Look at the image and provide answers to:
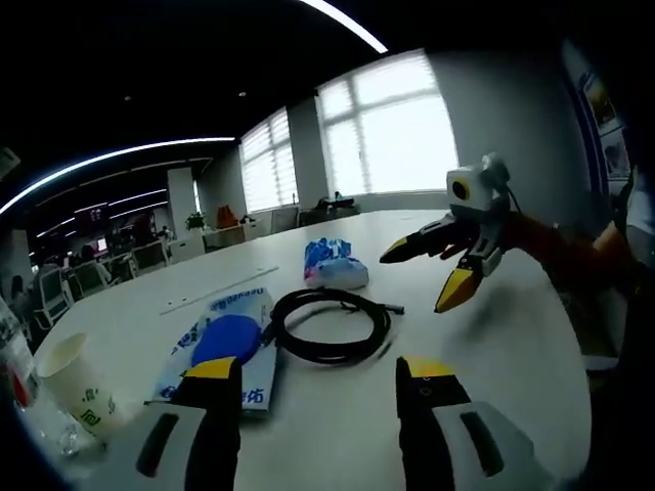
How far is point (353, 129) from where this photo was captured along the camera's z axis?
7.728ft

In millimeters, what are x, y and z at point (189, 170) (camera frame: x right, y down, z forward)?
(-3514, -2283, 4549)

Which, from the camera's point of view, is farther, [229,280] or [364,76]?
[364,76]

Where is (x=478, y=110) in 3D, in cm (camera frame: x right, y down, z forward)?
(138.0, -129.9, 119.4)

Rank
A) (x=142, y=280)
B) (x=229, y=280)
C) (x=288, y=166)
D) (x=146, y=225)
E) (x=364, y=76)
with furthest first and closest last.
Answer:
1. (x=288, y=166)
2. (x=146, y=225)
3. (x=364, y=76)
4. (x=142, y=280)
5. (x=229, y=280)

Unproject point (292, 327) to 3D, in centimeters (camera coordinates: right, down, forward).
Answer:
(-3.9, 8.8, 25.6)

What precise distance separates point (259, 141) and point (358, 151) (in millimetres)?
2431

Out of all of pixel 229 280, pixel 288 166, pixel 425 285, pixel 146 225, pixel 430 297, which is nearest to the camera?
pixel 430 297

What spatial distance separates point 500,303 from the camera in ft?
0.679

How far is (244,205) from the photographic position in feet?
14.600

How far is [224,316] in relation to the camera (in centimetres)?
25.8

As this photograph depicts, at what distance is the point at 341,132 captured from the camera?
2.511 metres

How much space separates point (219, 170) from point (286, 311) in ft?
19.243

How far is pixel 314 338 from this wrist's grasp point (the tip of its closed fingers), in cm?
11.3

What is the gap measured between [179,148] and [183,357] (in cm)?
550.6

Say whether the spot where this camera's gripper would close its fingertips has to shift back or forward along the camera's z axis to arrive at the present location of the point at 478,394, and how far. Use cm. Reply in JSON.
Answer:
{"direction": "back", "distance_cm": 1.8}

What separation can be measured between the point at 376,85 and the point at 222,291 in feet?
8.920

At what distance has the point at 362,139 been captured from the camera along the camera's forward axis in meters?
2.319

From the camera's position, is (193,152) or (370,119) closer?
(370,119)

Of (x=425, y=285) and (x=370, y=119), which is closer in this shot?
(x=425, y=285)

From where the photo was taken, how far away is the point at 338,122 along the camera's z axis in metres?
2.486

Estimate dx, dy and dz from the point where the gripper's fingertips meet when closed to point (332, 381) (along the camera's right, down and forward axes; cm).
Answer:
(1.0, 5.5, 3.8)

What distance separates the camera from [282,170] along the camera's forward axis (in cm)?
348.5

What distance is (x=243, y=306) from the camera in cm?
27.9

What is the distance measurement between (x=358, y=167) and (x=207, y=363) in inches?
106.86

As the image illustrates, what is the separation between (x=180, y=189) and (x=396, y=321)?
5.796 meters

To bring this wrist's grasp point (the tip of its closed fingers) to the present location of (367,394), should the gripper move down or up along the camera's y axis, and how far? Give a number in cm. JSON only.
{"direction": "down", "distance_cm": 5.7}
